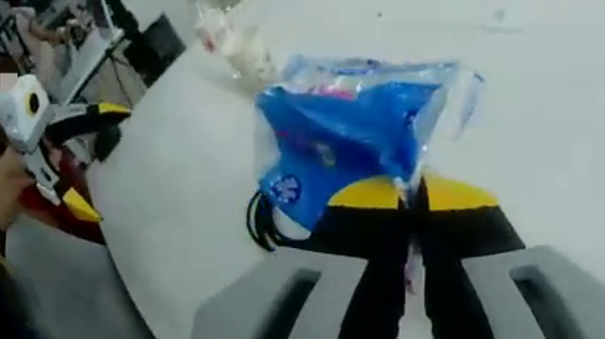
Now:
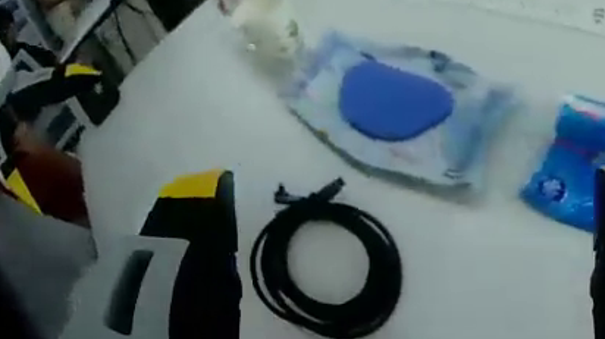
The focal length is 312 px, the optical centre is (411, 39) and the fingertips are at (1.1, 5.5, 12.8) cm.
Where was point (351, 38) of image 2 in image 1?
[313, 58]
